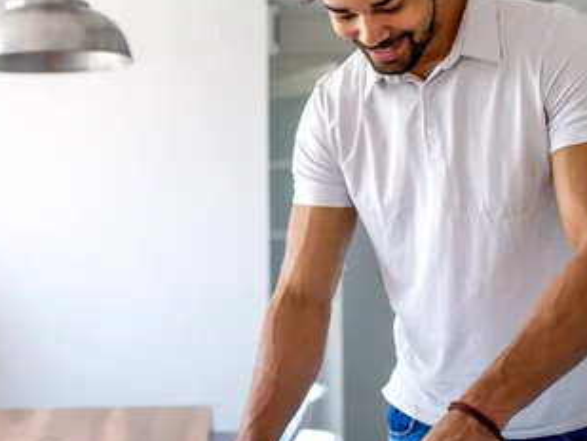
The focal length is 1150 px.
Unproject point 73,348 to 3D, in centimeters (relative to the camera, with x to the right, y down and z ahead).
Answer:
(-99, 58, 510)

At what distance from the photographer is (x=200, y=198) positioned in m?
5.14

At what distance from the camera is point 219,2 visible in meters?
5.13

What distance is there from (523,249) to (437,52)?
32 cm

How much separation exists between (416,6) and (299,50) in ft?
14.8

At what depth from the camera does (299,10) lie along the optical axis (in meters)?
5.87

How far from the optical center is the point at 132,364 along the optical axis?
16.9 feet

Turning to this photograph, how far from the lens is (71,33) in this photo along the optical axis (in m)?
2.67

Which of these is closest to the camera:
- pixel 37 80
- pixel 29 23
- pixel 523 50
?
pixel 523 50

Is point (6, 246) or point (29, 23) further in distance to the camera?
point (6, 246)

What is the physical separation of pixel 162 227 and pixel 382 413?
1.97m

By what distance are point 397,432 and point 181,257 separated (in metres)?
3.34

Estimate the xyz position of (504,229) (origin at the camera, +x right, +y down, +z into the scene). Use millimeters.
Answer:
(304, 12, 1701)

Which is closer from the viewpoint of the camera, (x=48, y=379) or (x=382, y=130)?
(x=382, y=130)

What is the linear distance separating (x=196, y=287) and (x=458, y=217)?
3515 mm

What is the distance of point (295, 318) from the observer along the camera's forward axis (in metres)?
1.85

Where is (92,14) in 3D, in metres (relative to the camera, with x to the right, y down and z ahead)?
(-0.49, -0.51, 2.78)

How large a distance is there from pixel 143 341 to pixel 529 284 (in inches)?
142

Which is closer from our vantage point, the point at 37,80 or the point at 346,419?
the point at 37,80

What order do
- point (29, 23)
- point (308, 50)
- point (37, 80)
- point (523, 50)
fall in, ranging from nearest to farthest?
1. point (523, 50)
2. point (29, 23)
3. point (37, 80)
4. point (308, 50)

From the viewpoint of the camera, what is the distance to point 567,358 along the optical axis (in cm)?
146

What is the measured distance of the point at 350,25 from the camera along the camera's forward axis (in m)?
1.63

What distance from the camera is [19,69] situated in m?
2.94
